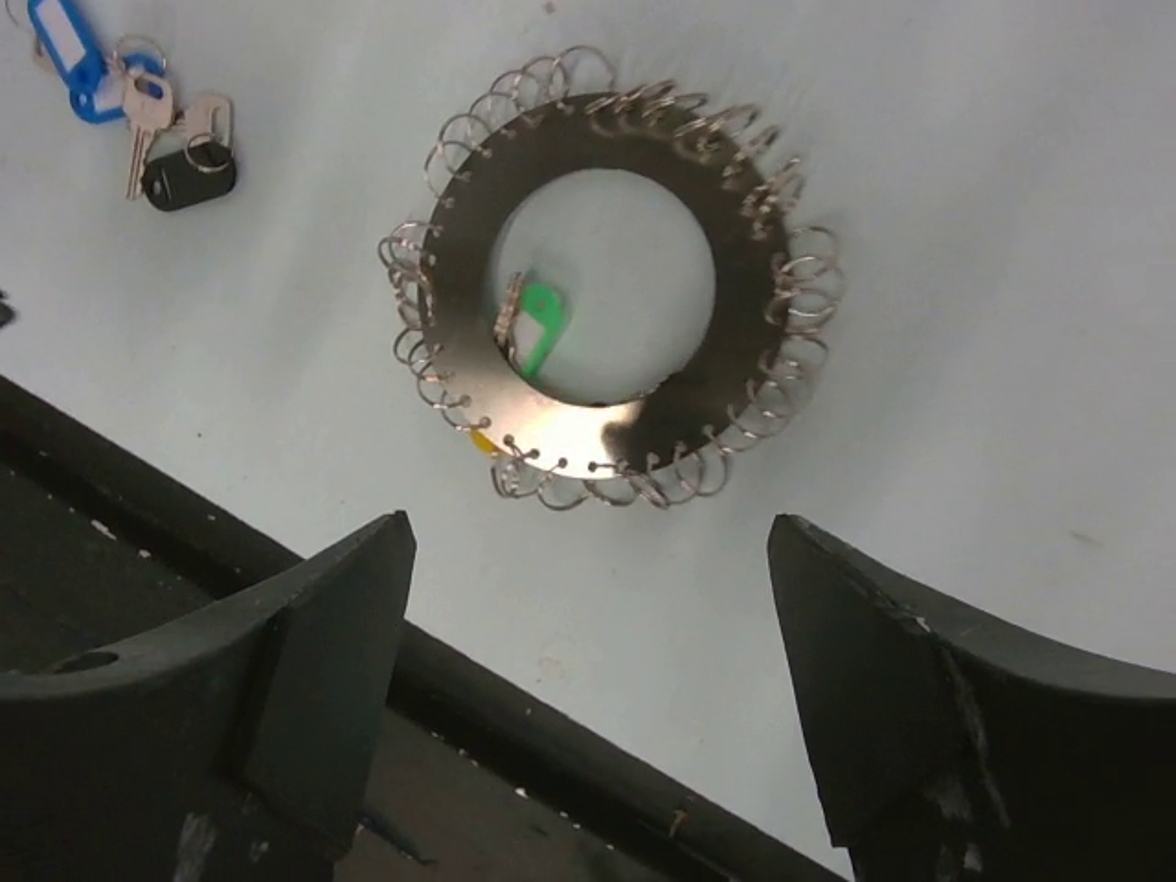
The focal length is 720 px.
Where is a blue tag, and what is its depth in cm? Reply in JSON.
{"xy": [79, 54], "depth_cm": 30.0}
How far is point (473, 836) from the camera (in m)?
0.322
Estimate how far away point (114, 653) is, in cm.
8.0
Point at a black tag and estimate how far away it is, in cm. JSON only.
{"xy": [180, 179], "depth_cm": 30.1}
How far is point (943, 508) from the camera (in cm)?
25.6
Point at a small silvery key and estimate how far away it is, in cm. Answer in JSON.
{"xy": [149, 111], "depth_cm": 30.0}
